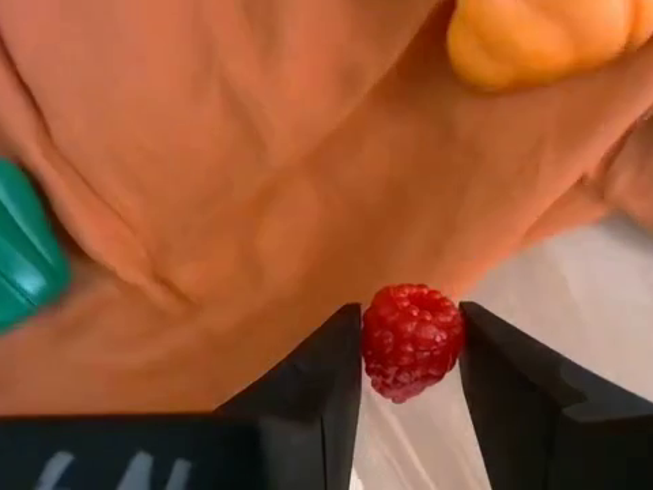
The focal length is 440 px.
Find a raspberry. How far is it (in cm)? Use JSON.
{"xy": [414, 324], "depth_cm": 9.2}
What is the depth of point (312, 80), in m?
0.131
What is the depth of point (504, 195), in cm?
12.2
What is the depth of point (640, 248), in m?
0.133
